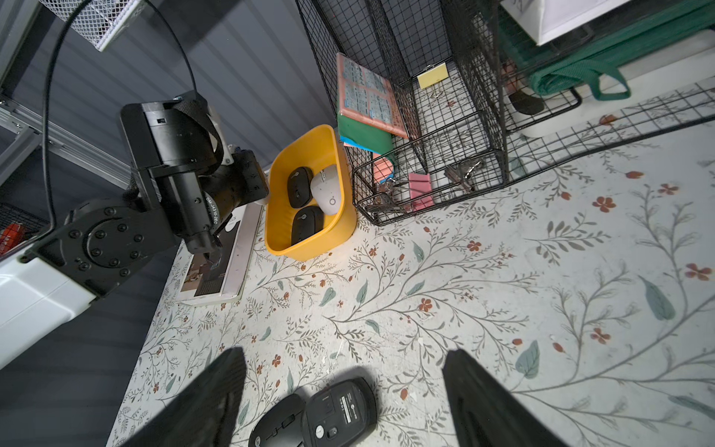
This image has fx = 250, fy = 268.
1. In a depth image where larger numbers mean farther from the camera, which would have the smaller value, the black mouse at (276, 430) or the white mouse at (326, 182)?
the black mouse
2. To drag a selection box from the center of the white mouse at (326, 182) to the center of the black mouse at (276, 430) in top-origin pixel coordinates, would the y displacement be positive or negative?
positive
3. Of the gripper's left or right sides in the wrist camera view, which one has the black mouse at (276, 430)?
left
